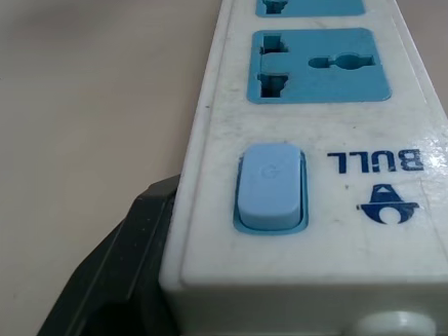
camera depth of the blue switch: 0.067 m
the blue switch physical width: 0.011 m
